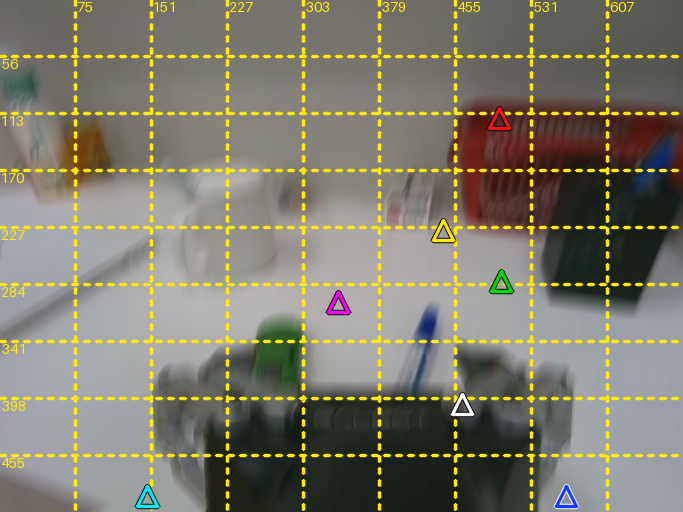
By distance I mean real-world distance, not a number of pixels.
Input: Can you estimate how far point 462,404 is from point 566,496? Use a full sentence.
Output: The estimated distance from point 462,404 to point 566,496 is 16.5 cm.
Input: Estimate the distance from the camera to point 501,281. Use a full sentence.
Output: Point 501,281 sits 40.9 cm from the camera.
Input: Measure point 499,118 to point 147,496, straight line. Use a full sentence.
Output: distance from point 499,118 to point 147,496 is roughly 58.1 cm
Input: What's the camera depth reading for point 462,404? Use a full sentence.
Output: From the lens, point 462,404 is about 12.2 cm away.
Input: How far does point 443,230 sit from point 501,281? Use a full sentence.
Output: The segment joining point 501,281 and point 443,230 has a length of 11.5 cm.
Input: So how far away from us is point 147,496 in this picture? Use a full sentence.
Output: The distance between the camera and point 147,496 comes out to 23.6 cm.
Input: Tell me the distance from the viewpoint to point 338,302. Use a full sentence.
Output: From where the picture was taken, point 338,302 is about 38.8 cm away.
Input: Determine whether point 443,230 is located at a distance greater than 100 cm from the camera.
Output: No
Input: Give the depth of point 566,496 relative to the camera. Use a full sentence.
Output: Point 566,496 has a depth from the camera of 22.8 cm.
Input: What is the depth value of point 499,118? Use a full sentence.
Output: Point 499,118 lies at roughly 57.6 cm from the camera.
